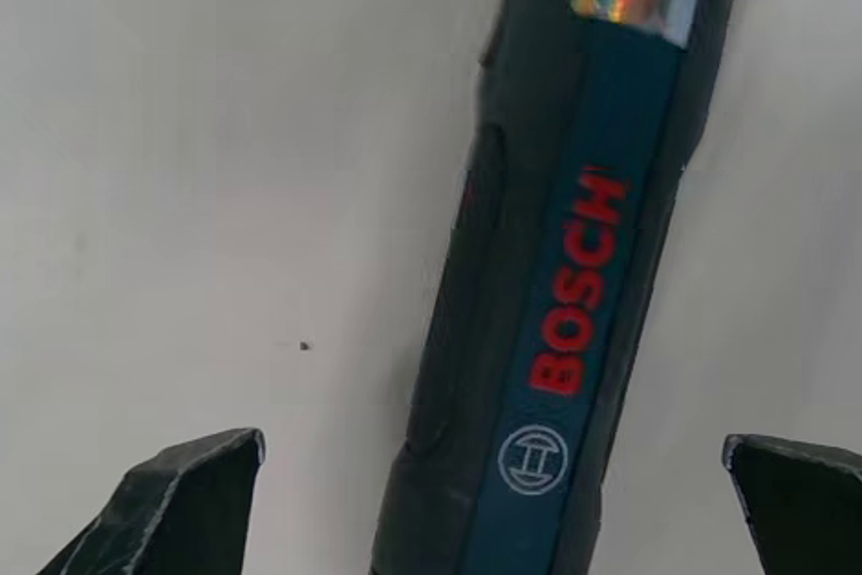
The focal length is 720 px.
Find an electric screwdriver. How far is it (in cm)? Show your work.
Position in the image: (603, 54)
Edges: (433, 319), (631, 366)
Span in the image = sqrt((631 - 433)**2 + (366 - 319)**2) = 204 px
True span ~ 3.2 cm
Distance from the camera = focal length * true span / span in the image = 720 * 3.2 / 204 = 11.3 cm
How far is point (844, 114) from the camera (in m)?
0.132
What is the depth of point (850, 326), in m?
0.135
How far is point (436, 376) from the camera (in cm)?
11.4
